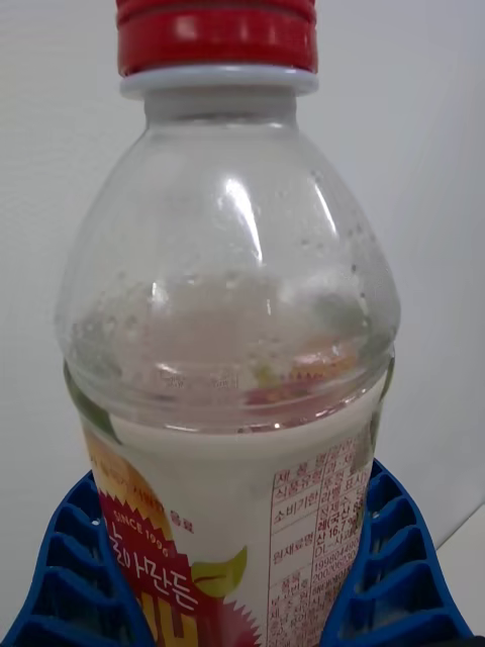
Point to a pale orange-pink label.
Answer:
(211, 546)

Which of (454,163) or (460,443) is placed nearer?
(454,163)

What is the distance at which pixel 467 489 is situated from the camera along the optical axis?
54.0 cm

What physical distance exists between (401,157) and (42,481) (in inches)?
13.36

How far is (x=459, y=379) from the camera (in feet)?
1.504

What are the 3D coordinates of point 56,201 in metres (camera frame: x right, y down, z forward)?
(-0.088, -0.059, 0.188)

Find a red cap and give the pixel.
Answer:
[216, 35]

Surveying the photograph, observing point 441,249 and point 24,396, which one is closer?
point 24,396

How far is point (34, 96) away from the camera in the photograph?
175 millimetres

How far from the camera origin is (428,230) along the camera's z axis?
362 mm

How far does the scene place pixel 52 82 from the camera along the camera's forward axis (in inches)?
7.06

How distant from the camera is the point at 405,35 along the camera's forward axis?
28.6cm

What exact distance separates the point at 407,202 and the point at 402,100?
3.07 inches

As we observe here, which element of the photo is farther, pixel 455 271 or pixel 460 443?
pixel 460 443

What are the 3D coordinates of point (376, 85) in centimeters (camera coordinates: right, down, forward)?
(9.8, -17.4, 28.4)

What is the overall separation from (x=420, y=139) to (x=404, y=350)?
0.187 meters

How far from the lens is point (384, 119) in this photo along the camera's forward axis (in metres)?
0.297

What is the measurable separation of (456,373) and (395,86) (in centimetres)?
31.0

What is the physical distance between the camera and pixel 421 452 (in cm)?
44.6
